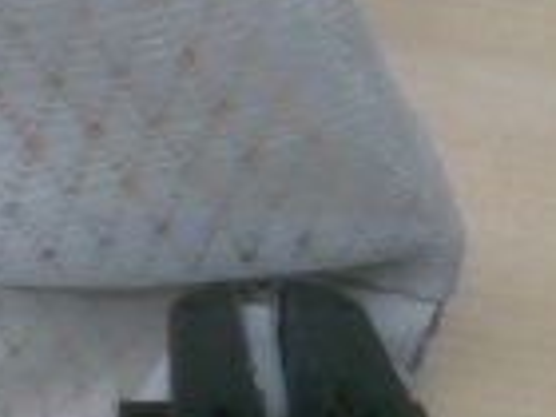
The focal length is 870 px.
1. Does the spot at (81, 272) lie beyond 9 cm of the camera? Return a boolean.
true
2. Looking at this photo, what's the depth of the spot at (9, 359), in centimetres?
13.8
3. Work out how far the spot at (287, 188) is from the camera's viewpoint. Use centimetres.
12.0
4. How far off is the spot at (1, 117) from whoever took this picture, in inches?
5.4
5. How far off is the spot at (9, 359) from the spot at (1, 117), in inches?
1.6
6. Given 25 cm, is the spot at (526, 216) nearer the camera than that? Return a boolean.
true
